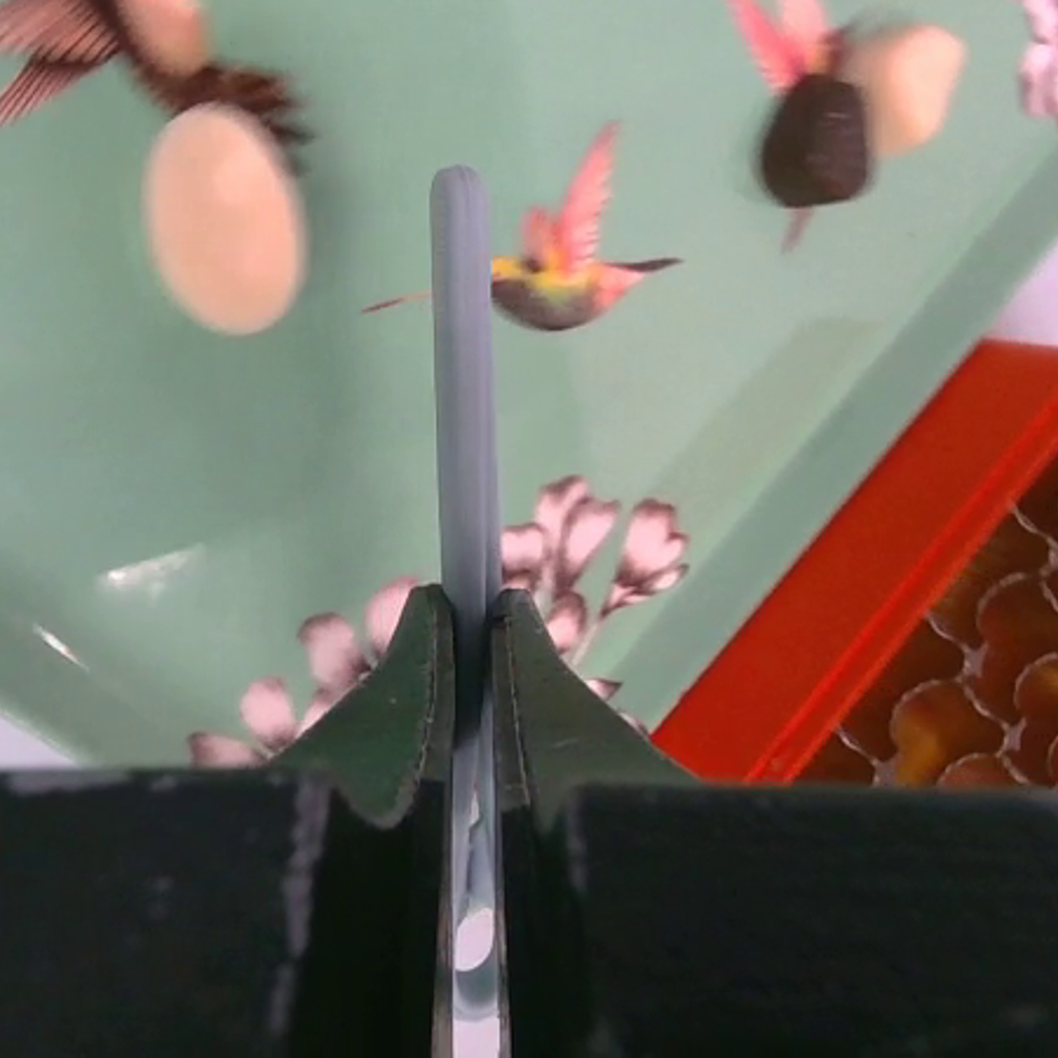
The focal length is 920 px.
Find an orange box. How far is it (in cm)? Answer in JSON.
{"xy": [998, 618], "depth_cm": 28.1}
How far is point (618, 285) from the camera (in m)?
0.229
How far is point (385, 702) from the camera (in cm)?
9.5
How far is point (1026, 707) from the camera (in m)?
0.302
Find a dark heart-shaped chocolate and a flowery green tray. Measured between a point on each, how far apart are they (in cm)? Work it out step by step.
Dark heart-shaped chocolate: pixel (815, 153), depth ≈ 22.9 cm
Flowery green tray: pixel (95, 500), depth ≈ 18.4 cm
Gap in the image plane ≈ 18.3 cm
Depth gap = 22.9 - 18.4 = 4.5 cm
Straight-line distance = sqrt(gap in the image plane^2 + depth gap^2) = sqrt(18.3^2 + 4.5^2) = 18.8 cm
